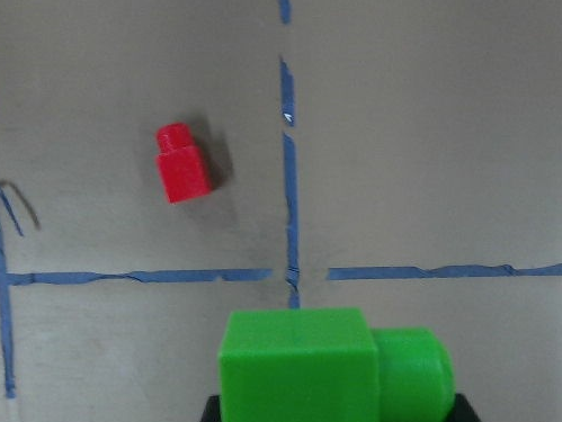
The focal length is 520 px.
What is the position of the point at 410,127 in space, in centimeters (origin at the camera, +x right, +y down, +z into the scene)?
(10.3, -6.6, 41.5)

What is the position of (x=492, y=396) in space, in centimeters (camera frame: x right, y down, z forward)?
(18.1, 15.9, 43.7)

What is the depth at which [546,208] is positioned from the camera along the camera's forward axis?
1.378 feet

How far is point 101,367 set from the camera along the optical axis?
0.440 meters

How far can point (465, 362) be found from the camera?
0.434 meters

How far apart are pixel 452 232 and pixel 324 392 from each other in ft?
1.072

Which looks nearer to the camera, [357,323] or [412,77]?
[357,323]

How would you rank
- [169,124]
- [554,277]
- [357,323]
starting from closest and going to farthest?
1. [357,323]
2. [169,124]
3. [554,277]

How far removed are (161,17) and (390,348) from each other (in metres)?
0.352

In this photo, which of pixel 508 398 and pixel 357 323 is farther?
pixel 508 398

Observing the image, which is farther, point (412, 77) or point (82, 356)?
point (82, 356)

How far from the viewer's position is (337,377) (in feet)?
0.407

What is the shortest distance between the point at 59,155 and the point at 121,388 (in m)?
0.199

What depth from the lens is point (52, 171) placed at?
42.4 cm

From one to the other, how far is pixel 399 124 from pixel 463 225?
98 millimetres

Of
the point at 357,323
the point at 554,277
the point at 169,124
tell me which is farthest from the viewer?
the point at 554,277

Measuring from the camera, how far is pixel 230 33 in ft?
1.346

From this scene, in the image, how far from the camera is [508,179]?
418 mm

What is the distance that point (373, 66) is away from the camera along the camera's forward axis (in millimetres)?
411

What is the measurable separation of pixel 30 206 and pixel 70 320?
0.322 feet

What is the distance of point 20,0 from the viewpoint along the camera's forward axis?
411 mm

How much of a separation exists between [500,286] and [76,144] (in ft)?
1.189

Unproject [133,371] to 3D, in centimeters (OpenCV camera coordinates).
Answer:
(-12.4, 13.6, 44.0)
